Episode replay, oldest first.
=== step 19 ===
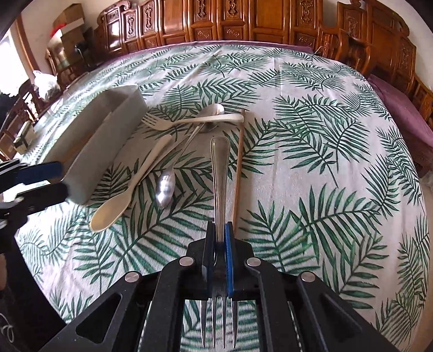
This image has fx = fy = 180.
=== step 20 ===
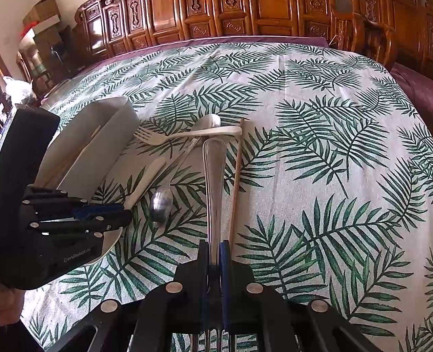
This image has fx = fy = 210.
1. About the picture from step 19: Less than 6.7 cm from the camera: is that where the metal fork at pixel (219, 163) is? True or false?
False.
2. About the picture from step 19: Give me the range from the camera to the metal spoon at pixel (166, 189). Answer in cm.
17.3 cm.
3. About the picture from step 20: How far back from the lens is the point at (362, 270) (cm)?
13.7 cm.
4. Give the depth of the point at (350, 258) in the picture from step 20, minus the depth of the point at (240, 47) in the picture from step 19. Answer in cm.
-31.4 cm.
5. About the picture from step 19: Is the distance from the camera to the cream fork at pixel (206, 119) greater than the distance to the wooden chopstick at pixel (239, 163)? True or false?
True.
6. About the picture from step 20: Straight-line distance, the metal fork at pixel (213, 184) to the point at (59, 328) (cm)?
23.2 cm.
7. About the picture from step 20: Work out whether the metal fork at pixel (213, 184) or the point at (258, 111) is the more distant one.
The point at (258, 111).
